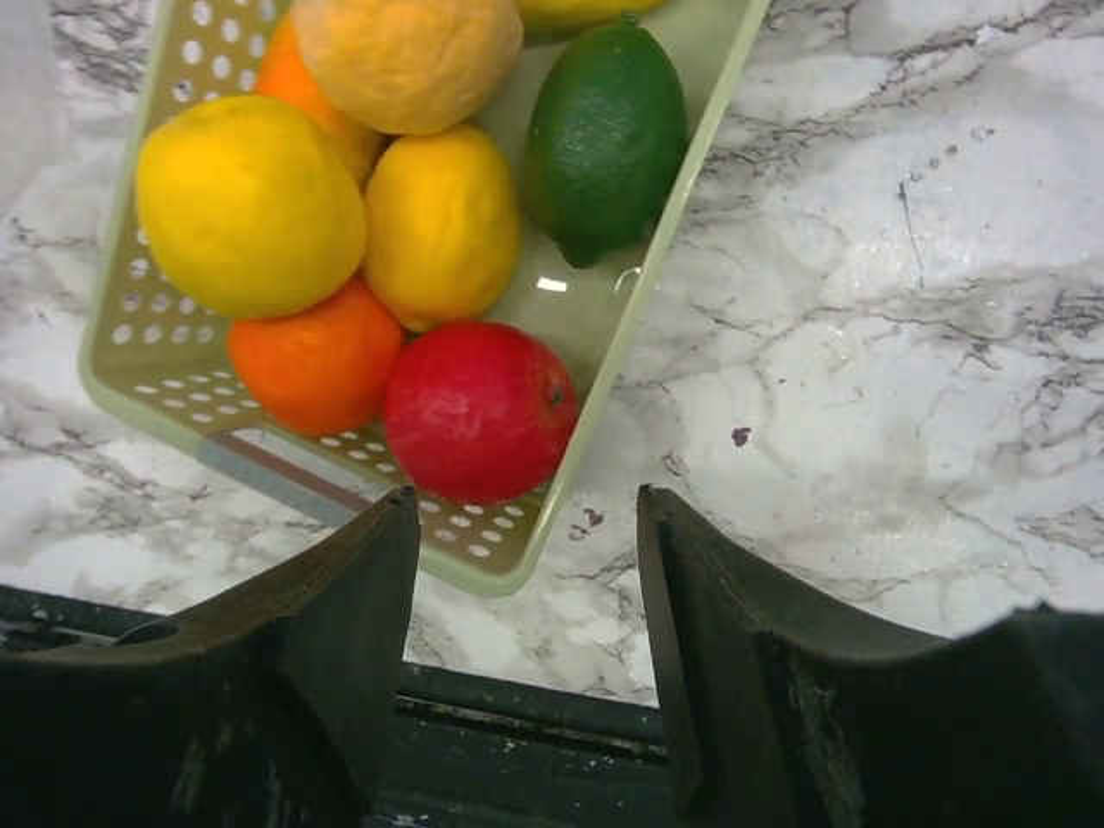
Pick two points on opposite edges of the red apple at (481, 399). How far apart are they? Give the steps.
Real span ≈ 7.1 cm
Opposite edges: (481, 323), (481, 504)
Apparent span = 504 - 323 = 181 px
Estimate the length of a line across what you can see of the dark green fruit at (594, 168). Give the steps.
Real span ≈ 8.4 cm
Opposite edges: (561, 252), (648, 33)
Apparent span = √((648 - 561)² + (252 - 33)²) = 236 px
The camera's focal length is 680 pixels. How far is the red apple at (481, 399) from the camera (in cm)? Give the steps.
Distance = focal length · real span / apparent span = 680 · 7.1 / 181 = 26.7 cm
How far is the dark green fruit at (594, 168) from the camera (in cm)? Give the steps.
Distance = focal length · real span / apparent span = 680 · 8.4 / 236 = 24.2 cm
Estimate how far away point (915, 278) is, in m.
0.282
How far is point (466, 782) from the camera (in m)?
0.362
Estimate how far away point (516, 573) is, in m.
0.249
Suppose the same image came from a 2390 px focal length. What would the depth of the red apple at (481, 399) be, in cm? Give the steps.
Distance = focal length · real span / apparent span = 2390 · 7.1 / 181 = 93.8 cm
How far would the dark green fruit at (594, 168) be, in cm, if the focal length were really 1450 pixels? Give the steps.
Distance = focal length · real span / apparent span = 1450 · 8.4 / 236 = 51.6 cm
